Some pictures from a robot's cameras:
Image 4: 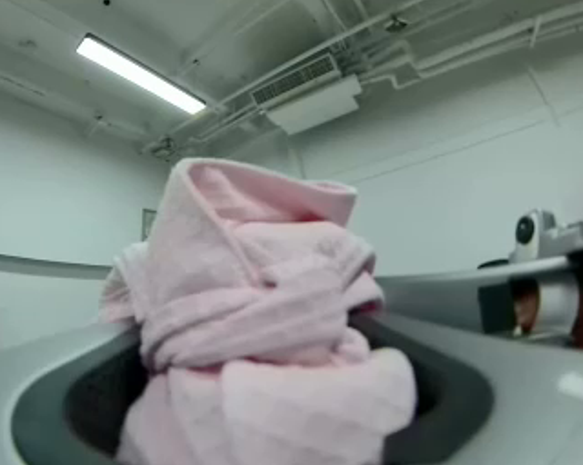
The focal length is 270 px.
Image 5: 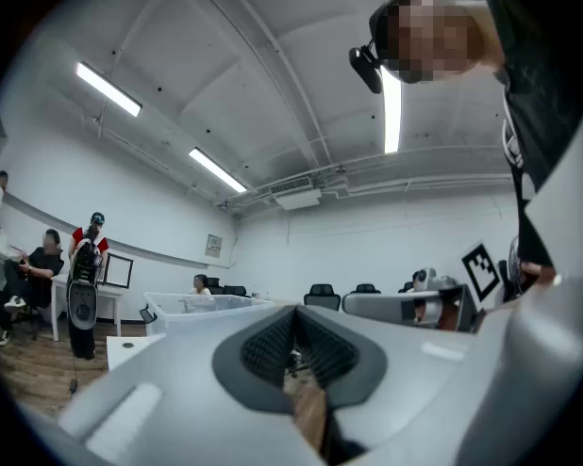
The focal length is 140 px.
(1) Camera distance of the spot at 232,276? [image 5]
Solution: 11.6 feet
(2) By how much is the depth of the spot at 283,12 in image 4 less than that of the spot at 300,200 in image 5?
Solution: 3.2 feet
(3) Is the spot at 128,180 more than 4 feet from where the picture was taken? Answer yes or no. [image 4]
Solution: yes
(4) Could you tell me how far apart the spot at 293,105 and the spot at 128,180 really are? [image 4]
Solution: 7.1 feet
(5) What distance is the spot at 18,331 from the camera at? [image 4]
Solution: 5.8 feet
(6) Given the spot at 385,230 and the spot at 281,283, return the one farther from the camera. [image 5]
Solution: the spot at 281,283
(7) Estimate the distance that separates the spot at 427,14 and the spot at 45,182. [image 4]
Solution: 13.2 feet
